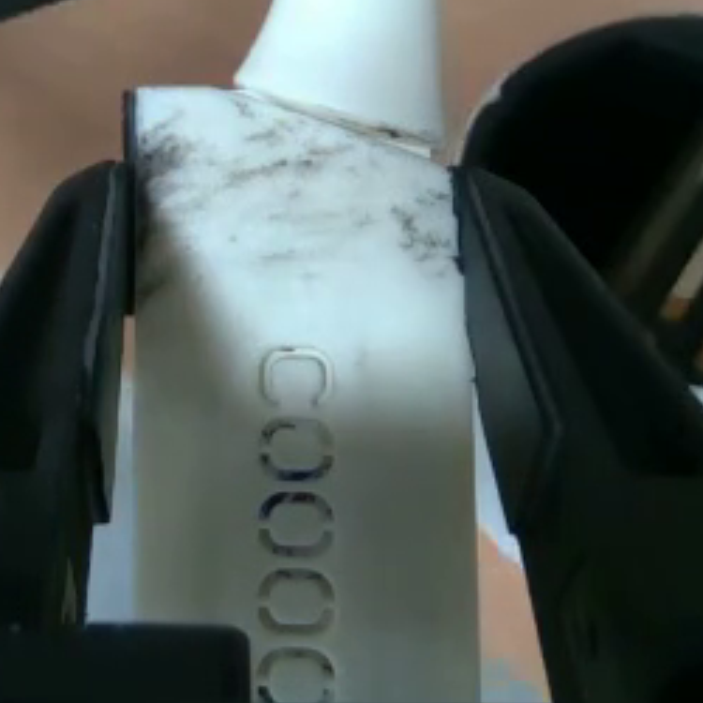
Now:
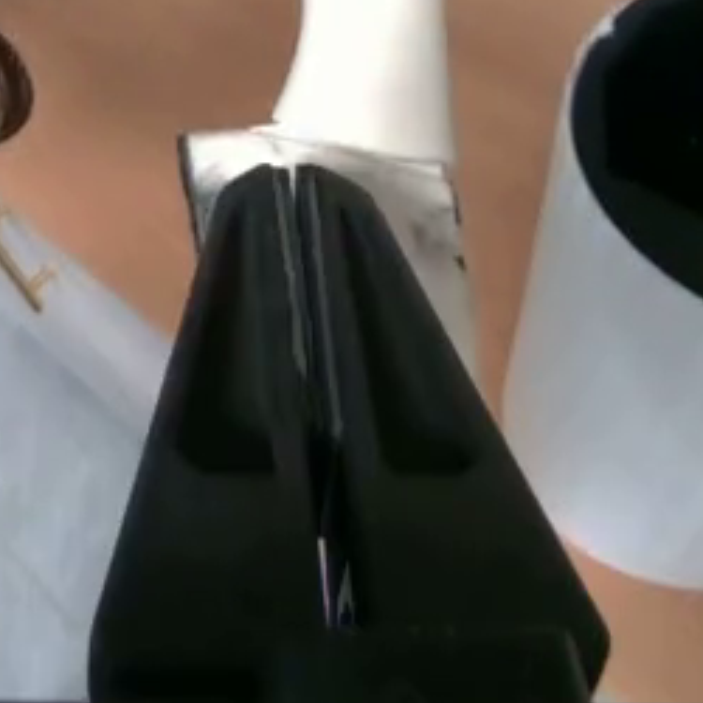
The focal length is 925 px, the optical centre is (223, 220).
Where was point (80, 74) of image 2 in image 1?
[55, 134]
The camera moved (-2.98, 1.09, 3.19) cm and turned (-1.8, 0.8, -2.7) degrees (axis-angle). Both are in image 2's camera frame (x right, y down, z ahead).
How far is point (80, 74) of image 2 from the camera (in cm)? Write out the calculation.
Match in image 1: (55, 134)
Lens distortion: small
With the camera's turn undone = (55, 134) rotated by (1.8, -0.8, 2.7) degrees = (46, 96)
Parallax in x = 46 - 80 = -34 px
Pixels from centre = 46 - 223 = -177 px
Depth = (focal length * move right - pixels from centre * move ahead) / parallax = (925 * (-2.98) - (-177) * 3.19) / (-34) = (-2756.5 - (-564.63)) / (-34) = -2191.87 / (-34) = 64.5 cm
